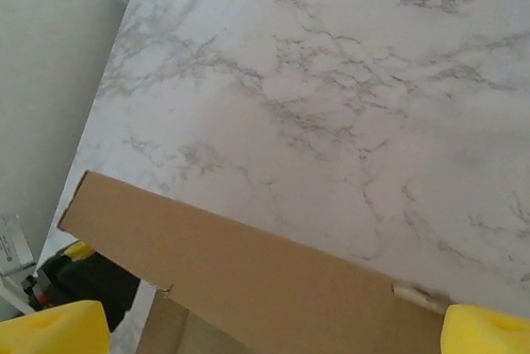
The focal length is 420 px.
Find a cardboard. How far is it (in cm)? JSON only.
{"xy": [323, 316], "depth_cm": 16.6}
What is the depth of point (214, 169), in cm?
48.4
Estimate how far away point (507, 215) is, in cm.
28.5
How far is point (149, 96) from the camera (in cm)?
62.3
